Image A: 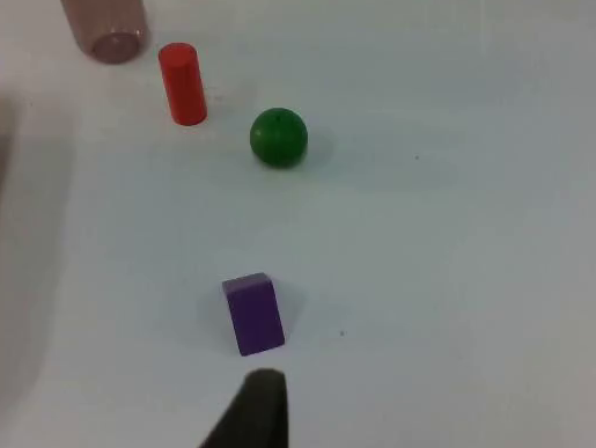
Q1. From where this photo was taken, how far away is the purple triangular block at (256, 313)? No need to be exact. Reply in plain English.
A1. From the lens, the purple triangular block at (256, 313) is about 43 centimetres away.

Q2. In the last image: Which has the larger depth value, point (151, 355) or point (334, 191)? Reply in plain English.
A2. Of point (151, 355) and point (334, 191), the one with the larger depth is point (334, 191).

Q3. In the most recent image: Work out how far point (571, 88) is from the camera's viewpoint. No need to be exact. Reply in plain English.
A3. Measured from the camera, point (571, 88) is 59 centimetres away.

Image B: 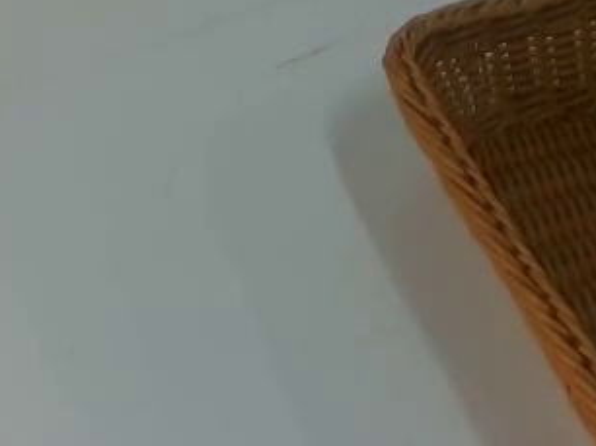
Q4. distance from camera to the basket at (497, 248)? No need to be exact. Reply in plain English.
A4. From the look of it, the basket at (497, 248) is 47 centimetres from the camera.

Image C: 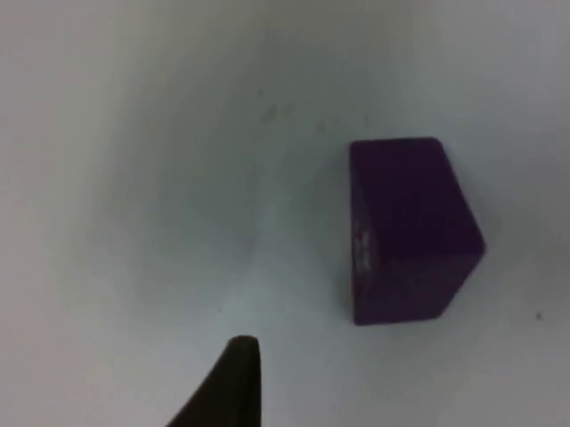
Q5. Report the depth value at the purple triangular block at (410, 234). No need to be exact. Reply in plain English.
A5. Relative to the camera, the purple triangular block at (410, 234) sits at a depth of 14 centimetres.

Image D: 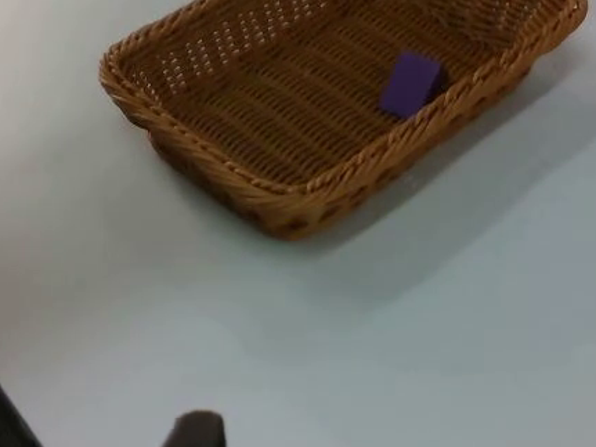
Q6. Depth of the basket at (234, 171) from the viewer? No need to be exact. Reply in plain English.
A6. Relative to the camera, the basket at (234, 171) sits at a depth of 46 centimetres.

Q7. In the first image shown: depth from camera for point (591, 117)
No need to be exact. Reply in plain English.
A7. The distance between the lens and point (591, 117) is 57 centimetres.

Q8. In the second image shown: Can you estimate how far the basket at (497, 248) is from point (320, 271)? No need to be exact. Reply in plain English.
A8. The real-world distance between point (320, 271) and the basket at (497, 248) is approximately 10 centimetres.

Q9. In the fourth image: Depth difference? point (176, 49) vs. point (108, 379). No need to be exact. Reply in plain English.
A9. Point (176, 49) is more remote from the camera than point (108, 379) by 12 centimetres.

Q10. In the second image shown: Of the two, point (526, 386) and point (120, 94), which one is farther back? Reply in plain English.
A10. Comparing how far point (526, 386) and point (120, 94) are from the camera, the farther is point (120, 94).

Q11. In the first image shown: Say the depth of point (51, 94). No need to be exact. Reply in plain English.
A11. The distance from the camera to point (51, 94) is 60 centimetres.

